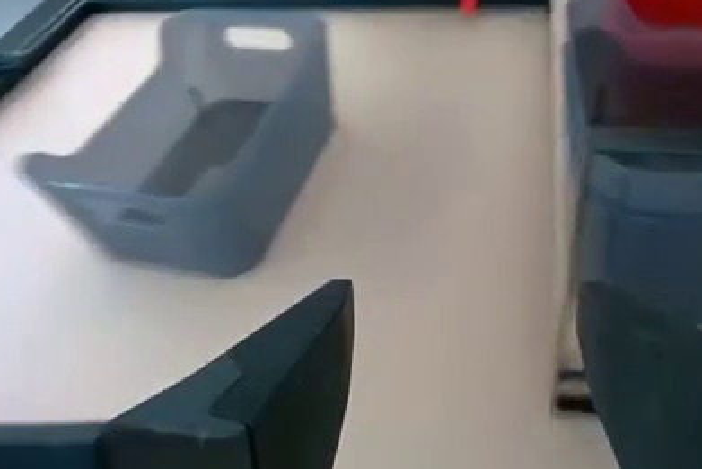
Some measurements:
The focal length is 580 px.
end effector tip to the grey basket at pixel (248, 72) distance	41.2 cm
